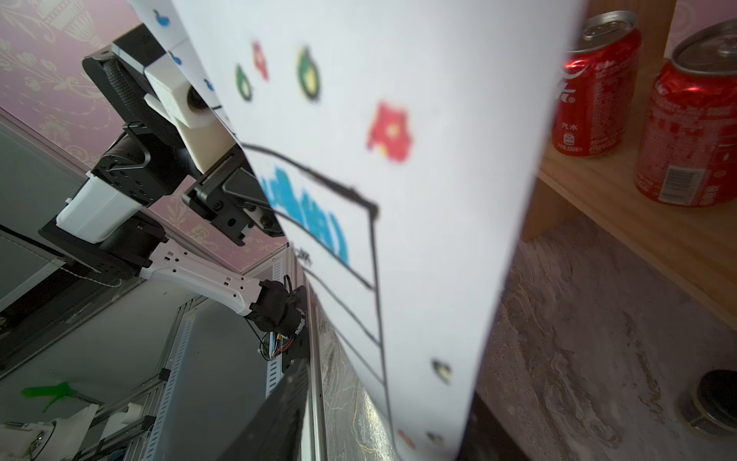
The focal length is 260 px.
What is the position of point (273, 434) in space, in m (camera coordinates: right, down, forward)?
(-0.024, 0.048, 0.064)

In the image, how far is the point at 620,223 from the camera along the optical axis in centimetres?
23.7

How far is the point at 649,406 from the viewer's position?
30.6 centimetres

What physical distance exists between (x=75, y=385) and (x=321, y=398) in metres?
1.435

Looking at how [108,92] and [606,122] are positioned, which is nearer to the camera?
[108,92]

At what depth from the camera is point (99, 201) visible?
0.316 metres

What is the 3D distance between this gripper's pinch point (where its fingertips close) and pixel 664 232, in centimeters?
27.9

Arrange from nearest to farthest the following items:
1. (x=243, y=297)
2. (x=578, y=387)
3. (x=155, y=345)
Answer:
(x=578, y=387) → (x=243, y=297) → (x=155, y=345)

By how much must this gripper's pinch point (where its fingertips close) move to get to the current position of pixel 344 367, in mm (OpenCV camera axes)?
(-51, 215, 428)

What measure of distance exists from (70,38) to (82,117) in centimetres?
14.6

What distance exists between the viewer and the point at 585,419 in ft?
1.069

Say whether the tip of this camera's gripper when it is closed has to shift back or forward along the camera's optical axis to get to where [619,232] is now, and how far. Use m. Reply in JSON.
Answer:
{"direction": "forward", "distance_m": 0.141}

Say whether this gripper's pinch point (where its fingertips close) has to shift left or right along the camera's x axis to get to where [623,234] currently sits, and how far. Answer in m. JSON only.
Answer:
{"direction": "right", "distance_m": 0.230}

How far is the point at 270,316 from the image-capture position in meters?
0.554

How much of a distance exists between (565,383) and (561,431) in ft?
0.180

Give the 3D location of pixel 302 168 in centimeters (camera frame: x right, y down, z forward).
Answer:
(-1.3, -1.1, 5.1)

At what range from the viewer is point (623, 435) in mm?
304

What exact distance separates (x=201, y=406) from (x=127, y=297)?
57.1cm

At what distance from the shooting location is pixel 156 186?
0.883 feet

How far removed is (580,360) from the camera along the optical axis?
1.177 ft

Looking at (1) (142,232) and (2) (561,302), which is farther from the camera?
(1) (142,232)

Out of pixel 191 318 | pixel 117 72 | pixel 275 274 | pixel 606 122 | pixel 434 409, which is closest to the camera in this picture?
pixel 434 409

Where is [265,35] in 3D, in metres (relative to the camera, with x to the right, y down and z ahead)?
(-0.018, -0.031, 0.046)

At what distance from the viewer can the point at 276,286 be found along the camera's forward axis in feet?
1.927

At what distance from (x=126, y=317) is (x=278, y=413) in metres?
1.310

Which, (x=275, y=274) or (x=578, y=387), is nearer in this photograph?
(x=578, y=387)

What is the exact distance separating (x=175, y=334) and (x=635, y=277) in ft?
4.014
